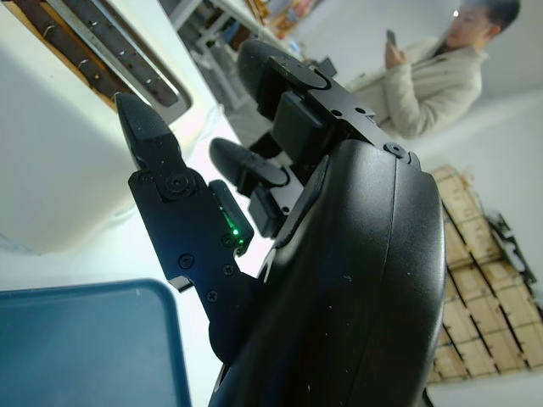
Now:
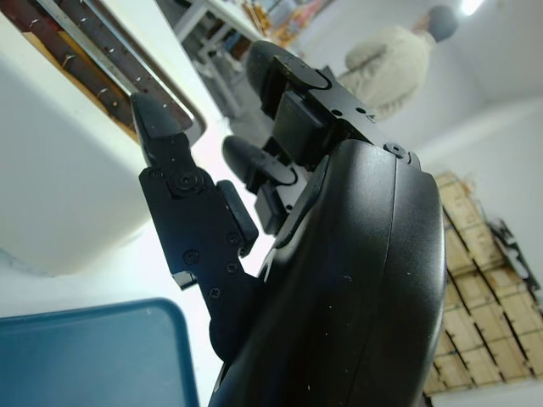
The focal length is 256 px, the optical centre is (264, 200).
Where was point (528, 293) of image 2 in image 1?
[524, 286]
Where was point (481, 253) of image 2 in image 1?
[478, 246]
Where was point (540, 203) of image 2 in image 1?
[538, 197]
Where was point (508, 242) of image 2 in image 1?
[505, 235]
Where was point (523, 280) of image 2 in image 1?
[519, 273]
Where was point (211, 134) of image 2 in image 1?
[197, 111]
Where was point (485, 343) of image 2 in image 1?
[481, 335]
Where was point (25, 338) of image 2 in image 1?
[11, 313]
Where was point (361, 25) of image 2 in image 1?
[361, 16]
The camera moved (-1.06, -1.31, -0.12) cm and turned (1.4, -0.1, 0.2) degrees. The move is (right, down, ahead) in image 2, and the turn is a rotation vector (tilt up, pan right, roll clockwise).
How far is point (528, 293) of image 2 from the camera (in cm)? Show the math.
Match in image 1: (524, 286)
Lens distortion: too large to triangulate
Depth by eye ~ 264.6 cm
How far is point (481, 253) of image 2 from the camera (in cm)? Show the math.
Match in image 1: (478, 246)
Lens distortion: small
Corrected for the turn = (478, 246) rotated by (-1.4, 0.1, -0.2) degrees = (480, 252)
Parallax in x = 480 - 481 = -1 px, too small to triangulate
Depth by eye ~ 299.1 cm
